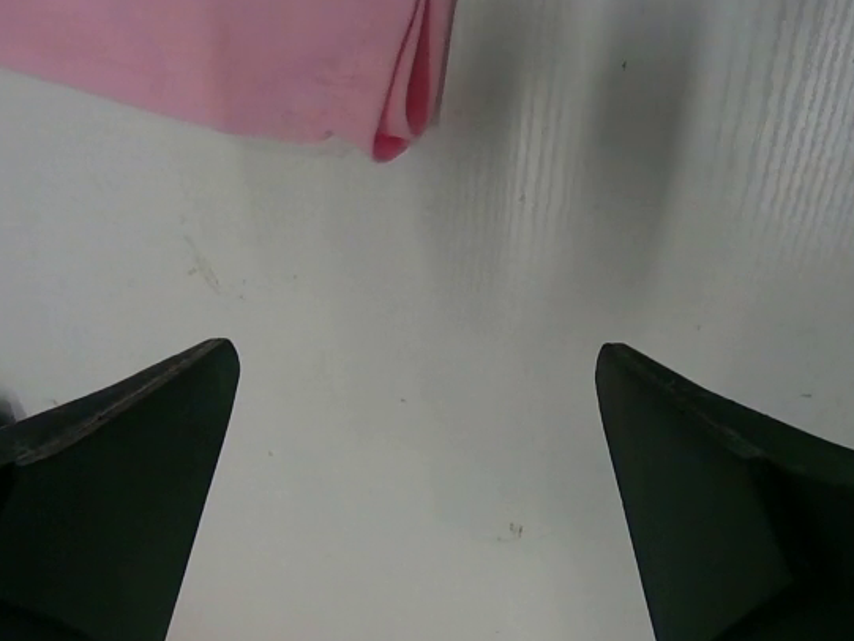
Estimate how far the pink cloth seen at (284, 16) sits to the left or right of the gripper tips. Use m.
Left 0.046 metres.

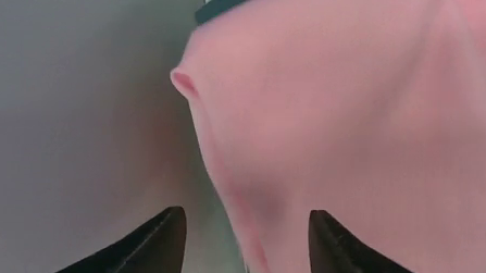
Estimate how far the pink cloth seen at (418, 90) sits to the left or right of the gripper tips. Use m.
Right 0.070 metres.

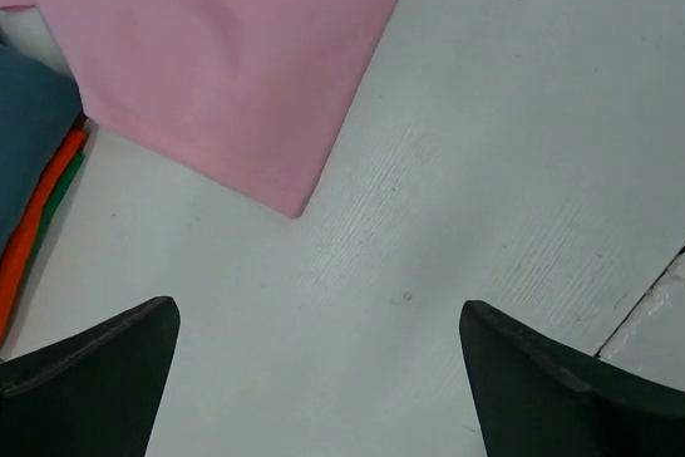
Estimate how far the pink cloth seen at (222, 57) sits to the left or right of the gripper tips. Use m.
Left 0.088 metres.

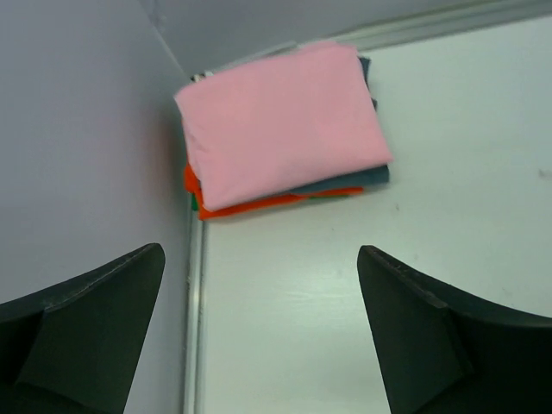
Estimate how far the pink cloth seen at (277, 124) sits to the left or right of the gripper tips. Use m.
Right 0.011 metres.

